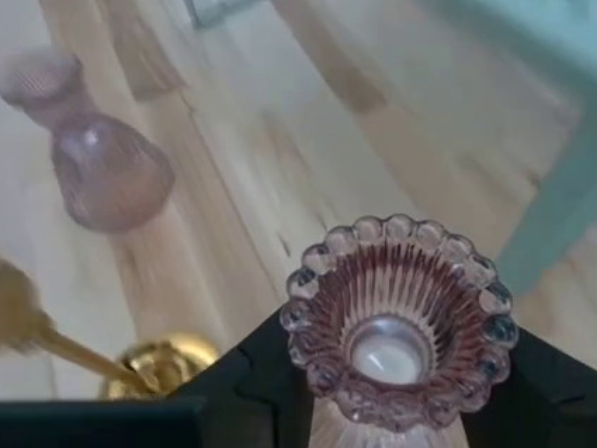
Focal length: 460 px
Need depth of the spot at <59, 100> from the camera. Use centimetres.
=> Approximately 22.4cm.
Estimate the camera's range to the translucent pink candle stick holder near <396, 327>. Use centimetres.
=> About 8.7cm from the camera.
The spot at <135, 174> is it farther from camera than the spot at <358, 61>? (yes/no)
=> no
The spot at <594, 13> is how far from the camera? Use centimetres.
=> Close to 12.6cm.
Is the spot at <256, 108> further away from the camera than the spot at <408, 208>? (yes/no)
=> yes
i need the depth for the spot at <142, 363>
Use centimetres.
=> About 24.0cm from the camera.
